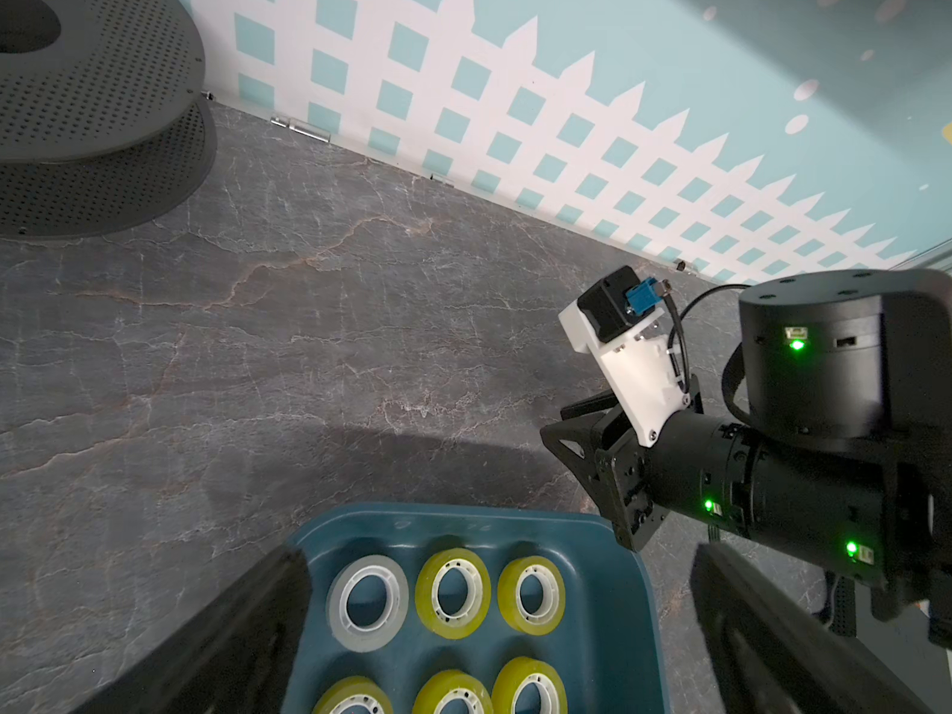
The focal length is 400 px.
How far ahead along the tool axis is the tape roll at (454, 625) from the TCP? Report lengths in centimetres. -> Around 9.3 centimetres forward.
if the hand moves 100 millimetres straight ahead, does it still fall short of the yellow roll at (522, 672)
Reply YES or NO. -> NO.
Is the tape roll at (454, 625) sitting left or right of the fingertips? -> For the tape roll at (454, 625), it's left.
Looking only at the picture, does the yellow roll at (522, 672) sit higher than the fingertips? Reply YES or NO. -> NO.
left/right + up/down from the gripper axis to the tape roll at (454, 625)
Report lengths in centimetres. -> It's 2.5 centimetres left and 18.3 centimetres down in the gripper's frame.
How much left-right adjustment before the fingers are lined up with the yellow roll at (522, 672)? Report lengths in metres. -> Best guess: 0.019 metres right.
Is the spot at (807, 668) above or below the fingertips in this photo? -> In the photo, the spot at (807, 668) is below the fingertips.
